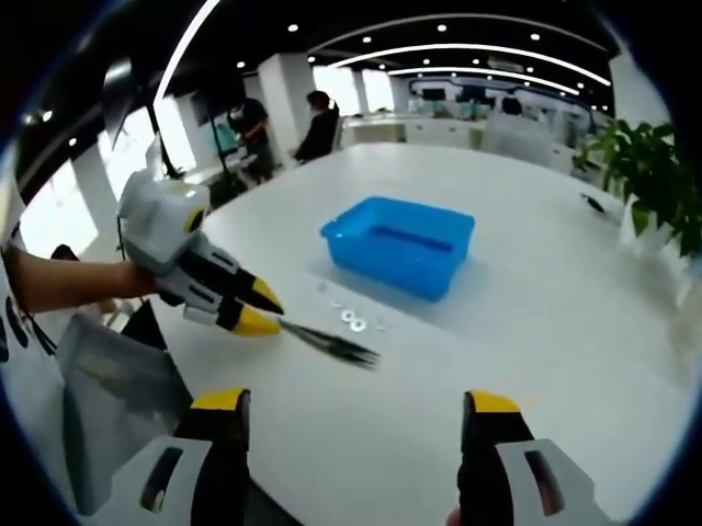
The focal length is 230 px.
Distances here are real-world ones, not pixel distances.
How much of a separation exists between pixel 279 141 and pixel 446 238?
4.26 meters

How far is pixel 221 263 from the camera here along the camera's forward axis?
0.677 ft

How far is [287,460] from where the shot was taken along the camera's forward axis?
139 mm

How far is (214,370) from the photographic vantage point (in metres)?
0.21

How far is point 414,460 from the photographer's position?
0.13m

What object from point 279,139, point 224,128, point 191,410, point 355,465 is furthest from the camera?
point 279,139

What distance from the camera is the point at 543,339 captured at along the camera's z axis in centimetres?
17.8

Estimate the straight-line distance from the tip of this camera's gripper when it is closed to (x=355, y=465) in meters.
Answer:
0.08

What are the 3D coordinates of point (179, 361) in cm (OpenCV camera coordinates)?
(-22.9, 10.8, 22.5)

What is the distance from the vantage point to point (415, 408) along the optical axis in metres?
0.16

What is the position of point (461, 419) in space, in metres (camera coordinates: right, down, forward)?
(0.086, 0.113, 0.148)

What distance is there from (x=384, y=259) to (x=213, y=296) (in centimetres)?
18.1

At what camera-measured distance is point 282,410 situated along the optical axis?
0.18 meters

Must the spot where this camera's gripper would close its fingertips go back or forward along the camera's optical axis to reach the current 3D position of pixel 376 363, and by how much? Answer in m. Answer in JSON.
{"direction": "forward", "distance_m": 0.077}

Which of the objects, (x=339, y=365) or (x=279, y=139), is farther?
(x=279, y=139)

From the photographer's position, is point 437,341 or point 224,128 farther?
point 224,128

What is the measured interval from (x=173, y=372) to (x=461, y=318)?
13.89 inches

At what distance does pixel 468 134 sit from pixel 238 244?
2.58m

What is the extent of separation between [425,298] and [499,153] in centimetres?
147.2

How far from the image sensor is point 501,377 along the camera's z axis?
6.47 inches

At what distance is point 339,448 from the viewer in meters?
0.15

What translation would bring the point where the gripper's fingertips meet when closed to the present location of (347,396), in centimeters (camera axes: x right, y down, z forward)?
(-1.0, 4.0, 5.7)

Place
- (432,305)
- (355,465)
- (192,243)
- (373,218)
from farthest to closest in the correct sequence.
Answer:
(373,218) → (432,305) → (192,243) → (355,465)

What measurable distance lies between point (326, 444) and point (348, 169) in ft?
2.41

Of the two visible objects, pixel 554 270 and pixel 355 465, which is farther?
pixel 554 270

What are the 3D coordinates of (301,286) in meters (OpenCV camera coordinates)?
(-0.070, 0.011, 0.299)

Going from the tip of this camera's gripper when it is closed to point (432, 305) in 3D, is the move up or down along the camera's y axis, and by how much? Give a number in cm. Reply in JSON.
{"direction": "up", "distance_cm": 3.3}
